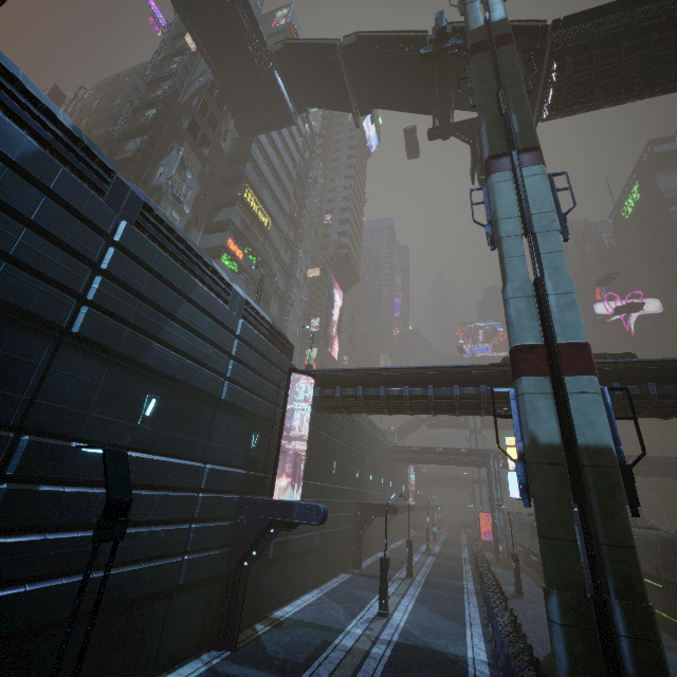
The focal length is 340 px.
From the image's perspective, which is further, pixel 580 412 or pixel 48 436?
pixel 580 412

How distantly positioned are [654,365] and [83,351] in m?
22.7

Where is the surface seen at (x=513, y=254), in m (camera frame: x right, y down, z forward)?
(6.44, -3.10, 12.46)

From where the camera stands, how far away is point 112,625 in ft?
28.9

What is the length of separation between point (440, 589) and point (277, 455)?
16.9m

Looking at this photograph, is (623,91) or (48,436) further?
(623,91)

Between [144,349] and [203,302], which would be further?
[203,302]

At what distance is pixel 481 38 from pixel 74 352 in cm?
2419

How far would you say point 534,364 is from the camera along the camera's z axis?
1055 cm

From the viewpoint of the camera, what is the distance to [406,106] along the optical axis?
2677 centimetres

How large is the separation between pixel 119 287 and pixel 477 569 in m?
31.5

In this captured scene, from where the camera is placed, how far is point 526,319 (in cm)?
1125

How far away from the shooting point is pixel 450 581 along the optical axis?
2617 centimetres

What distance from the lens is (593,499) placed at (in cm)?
876

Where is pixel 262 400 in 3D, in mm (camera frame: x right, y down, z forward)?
(-3599, 2945, 16109)

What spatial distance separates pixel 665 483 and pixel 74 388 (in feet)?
249

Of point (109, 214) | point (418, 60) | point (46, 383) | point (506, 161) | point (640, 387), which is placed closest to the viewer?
point (46, 383)

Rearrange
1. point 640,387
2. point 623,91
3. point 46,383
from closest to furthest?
point 46,383 < point 640,387 < point 623,91

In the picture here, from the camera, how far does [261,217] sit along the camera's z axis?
35.4 meters

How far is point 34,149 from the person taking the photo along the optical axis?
24.7ft

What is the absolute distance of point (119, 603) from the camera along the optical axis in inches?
349

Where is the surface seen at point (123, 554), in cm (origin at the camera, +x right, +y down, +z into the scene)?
(-571, 574, 898)

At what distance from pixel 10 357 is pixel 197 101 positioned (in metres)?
31.1
